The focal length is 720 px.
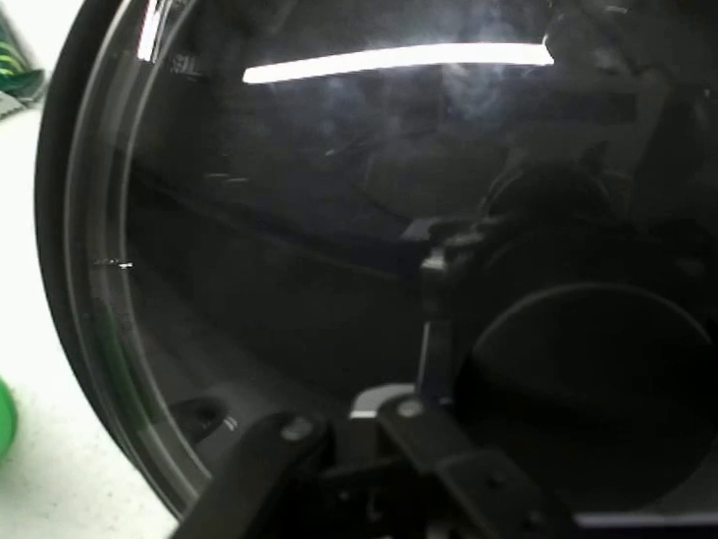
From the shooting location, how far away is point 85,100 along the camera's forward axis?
20.9 centimetres

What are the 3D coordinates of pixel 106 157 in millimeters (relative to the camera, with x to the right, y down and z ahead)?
(-71, -32, 217)

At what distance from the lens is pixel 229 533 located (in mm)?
94

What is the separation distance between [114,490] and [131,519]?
0.017 meters

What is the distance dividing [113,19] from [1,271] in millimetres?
158

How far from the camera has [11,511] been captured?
36.1 centimetres

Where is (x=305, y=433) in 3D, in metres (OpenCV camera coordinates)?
(-0.008, 0.026, 0.116)

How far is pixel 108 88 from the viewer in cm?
20.9

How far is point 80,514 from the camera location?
0.357 meters

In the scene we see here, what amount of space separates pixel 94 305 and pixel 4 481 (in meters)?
0.176

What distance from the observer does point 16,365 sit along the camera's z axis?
333 millimetres

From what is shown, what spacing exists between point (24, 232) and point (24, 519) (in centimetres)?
14.5

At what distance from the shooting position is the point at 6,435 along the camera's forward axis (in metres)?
0.334

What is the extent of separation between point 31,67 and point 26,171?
1.66 inches

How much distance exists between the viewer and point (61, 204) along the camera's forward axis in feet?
0.715

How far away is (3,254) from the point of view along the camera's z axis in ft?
1.035

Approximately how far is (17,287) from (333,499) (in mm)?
252

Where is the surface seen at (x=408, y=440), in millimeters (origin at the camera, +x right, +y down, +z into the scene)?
(8, 26, 110)
